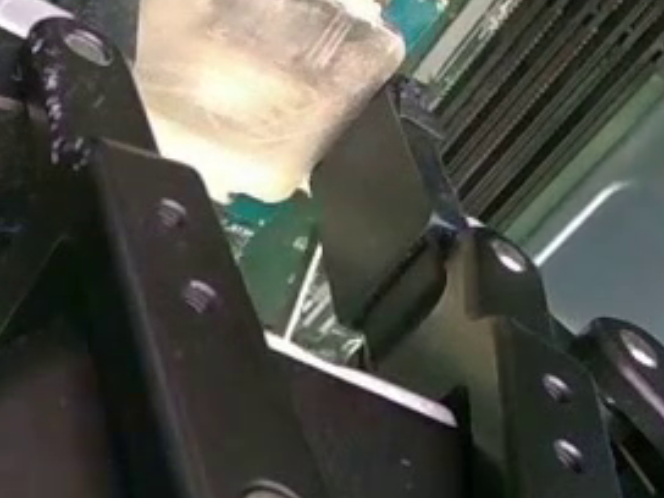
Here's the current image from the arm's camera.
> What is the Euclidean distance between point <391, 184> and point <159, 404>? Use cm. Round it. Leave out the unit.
8
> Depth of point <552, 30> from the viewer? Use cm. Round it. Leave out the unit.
23
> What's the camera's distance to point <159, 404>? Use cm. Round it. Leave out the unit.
7
